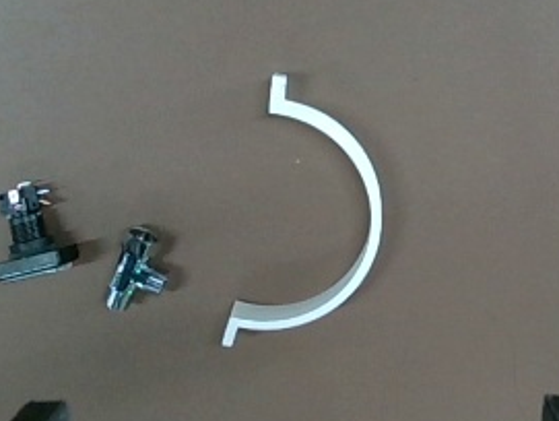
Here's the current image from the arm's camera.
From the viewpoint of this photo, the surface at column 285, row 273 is 23.2 in away.
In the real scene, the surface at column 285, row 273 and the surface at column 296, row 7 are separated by 7.5 in, point to point.
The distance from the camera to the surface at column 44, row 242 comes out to 23.1 in.
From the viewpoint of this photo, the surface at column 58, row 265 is 23.0 in away.
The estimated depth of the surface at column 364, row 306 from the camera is 23.1 in.
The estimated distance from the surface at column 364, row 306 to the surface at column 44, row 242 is 9.1 in.
